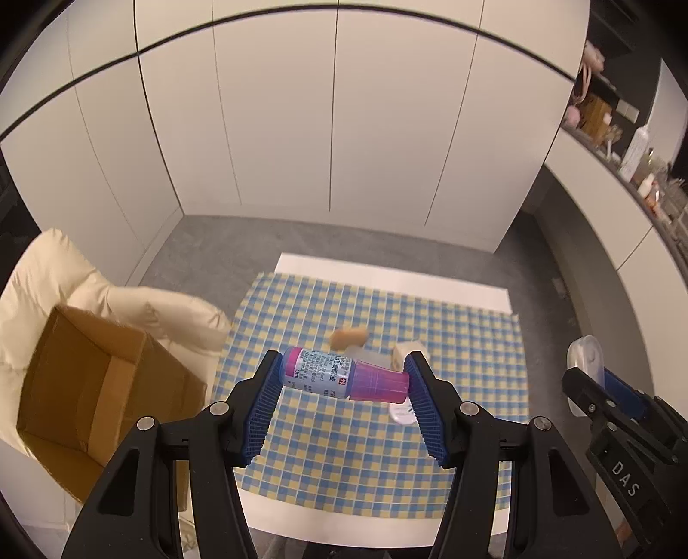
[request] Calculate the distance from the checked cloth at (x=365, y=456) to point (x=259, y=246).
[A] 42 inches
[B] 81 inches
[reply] A
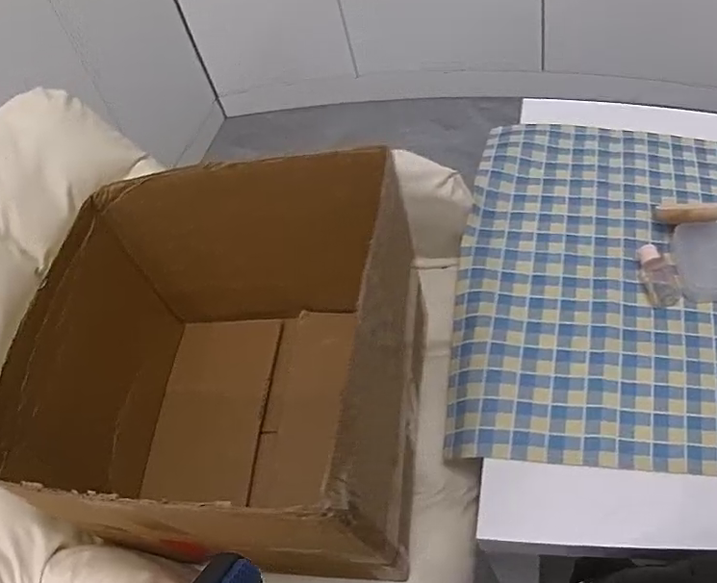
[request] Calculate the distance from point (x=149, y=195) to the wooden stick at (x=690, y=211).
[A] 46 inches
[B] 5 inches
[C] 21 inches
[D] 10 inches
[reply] C
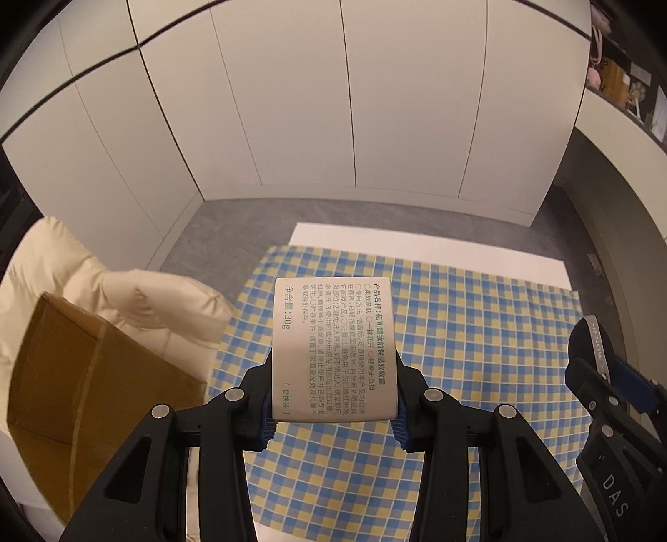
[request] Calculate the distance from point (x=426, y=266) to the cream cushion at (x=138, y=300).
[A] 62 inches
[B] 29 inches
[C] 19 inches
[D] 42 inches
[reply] C
